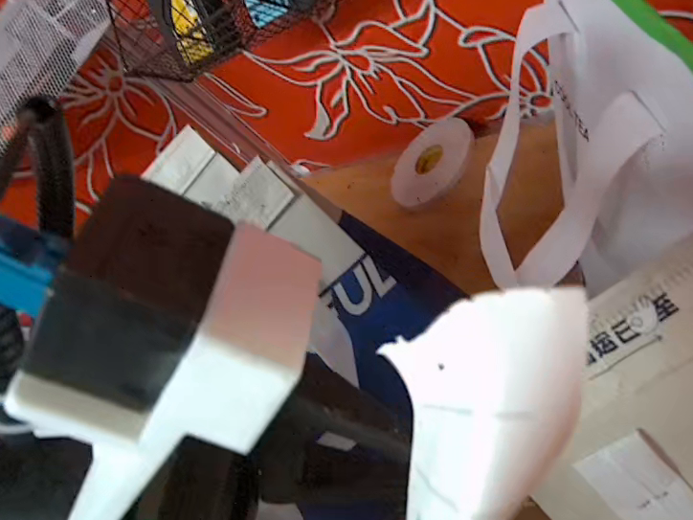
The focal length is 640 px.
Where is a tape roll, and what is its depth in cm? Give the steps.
Position in the image: (428, 169)
Edge pixels: (400, 204), (465, 123)
Span in pixels = sqrt((465 - 400)^2 + (204 - 123)^2) = 104 px
True span: about 11.9 cm
Distance from the camera = focal length * true span / span in pixels = 640 * 11.9 / 104 = 73.2 cm
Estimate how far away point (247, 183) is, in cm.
40.6
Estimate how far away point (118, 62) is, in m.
0.917
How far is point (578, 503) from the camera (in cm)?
21.3
